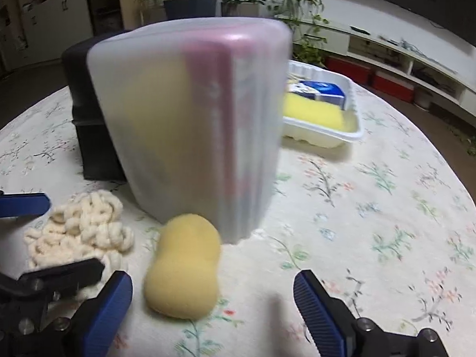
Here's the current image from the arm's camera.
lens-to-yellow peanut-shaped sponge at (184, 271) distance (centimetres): 11.5
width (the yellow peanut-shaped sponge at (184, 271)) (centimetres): 3.5
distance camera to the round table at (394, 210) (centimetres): 17.5
